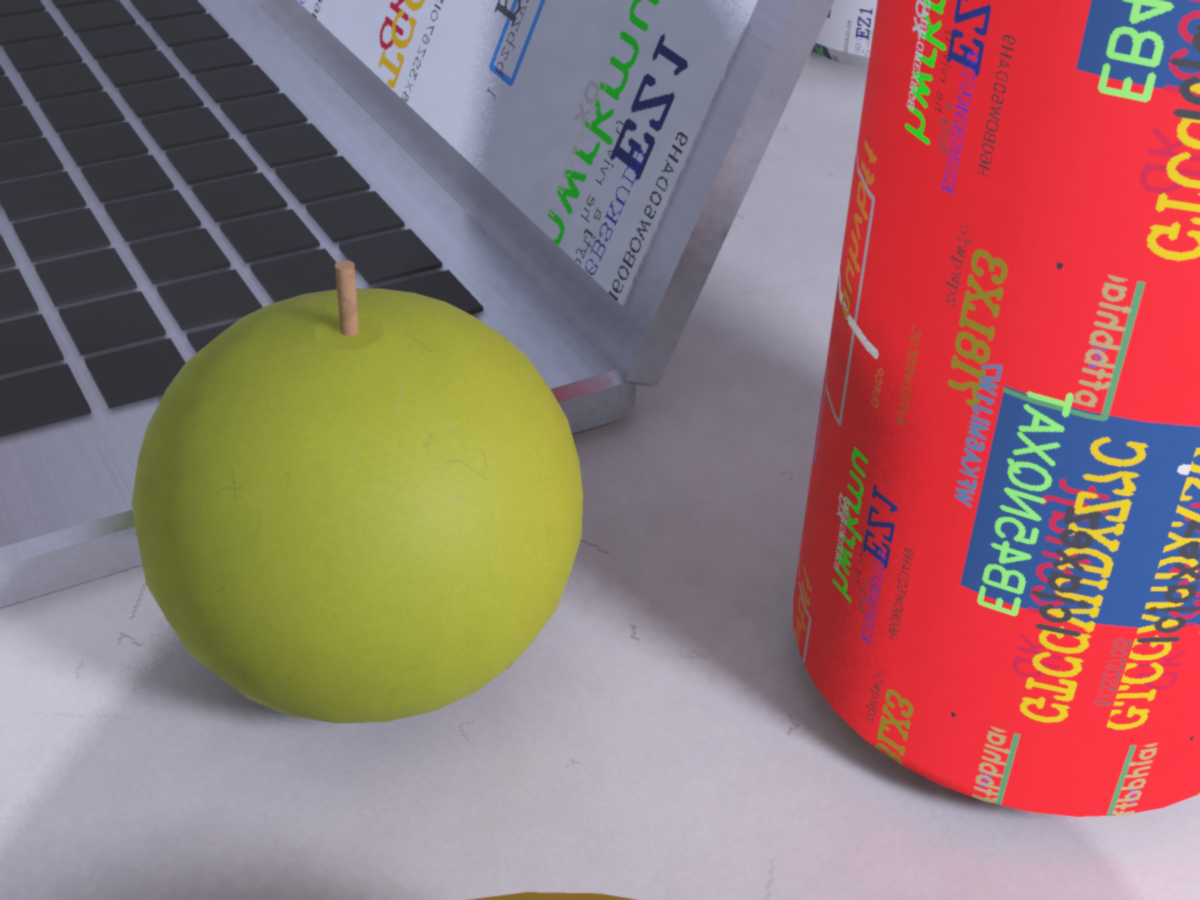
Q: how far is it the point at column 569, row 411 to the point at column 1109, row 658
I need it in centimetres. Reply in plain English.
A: From the point at column 569, row 411 to the point at column 1109, row 658 it is 11.8 centimetres.
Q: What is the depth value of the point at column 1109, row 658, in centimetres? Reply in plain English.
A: The image puts the point at column 1109, row 658 at a depth of 19.7 centimetres.
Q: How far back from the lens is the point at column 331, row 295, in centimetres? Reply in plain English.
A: The point at column 331, row 295 has a depth from the camera of 22.1 centimetres.
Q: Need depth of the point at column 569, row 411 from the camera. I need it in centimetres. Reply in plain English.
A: The range from the camera to the point at column 569, row 411 is 28.7 centimetres.
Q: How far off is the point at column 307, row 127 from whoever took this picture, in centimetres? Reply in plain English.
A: In this image, the depth of the point at column 307, row 127 is roughly 36.6 centimetres.
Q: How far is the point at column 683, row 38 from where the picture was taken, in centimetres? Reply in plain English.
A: The depth at the point at column 683, row 38 is 28.3 centimetres.
